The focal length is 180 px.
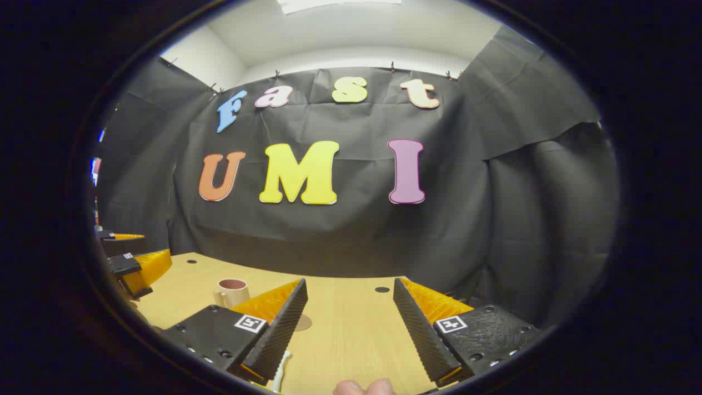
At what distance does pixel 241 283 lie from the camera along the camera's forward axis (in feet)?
1.222

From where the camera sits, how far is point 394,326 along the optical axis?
303 mm

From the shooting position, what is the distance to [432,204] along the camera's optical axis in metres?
0.664

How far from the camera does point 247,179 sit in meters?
0.760

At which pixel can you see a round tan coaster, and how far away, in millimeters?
(303, 323), 312 millimeters

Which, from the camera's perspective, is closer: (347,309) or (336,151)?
(347,309)

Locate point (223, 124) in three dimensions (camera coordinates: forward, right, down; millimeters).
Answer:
(877, -868, -569)

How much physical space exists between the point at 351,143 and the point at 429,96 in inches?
21.78

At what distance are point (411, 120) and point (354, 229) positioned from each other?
634 mm

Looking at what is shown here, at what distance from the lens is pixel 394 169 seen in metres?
0.692

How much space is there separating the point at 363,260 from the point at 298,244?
270 mm

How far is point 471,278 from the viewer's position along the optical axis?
579mm

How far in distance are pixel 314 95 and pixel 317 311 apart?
3.708 feet

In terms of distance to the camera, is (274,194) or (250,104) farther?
(250,104)

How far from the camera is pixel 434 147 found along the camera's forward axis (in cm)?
69.6

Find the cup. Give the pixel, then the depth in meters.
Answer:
(232, 291), 0.295 meters

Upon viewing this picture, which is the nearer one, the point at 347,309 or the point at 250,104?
the point at 347,309

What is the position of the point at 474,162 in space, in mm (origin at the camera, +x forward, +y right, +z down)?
(657, 561, -187)

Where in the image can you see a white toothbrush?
(280,372)

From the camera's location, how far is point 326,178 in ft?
2.397
